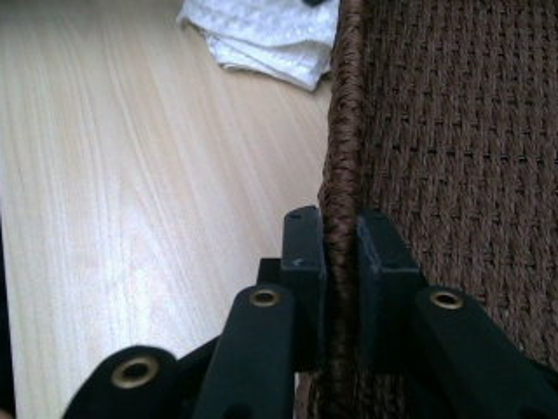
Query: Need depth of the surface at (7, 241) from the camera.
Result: 21.4 cm
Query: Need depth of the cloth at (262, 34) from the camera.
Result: 27.7 cm
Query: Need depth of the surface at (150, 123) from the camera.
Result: 25.6 cm
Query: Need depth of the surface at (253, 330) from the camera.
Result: 6.2 cm
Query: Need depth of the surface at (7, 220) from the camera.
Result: 22.0 cm
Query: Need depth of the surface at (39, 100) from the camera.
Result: 26.2 cm
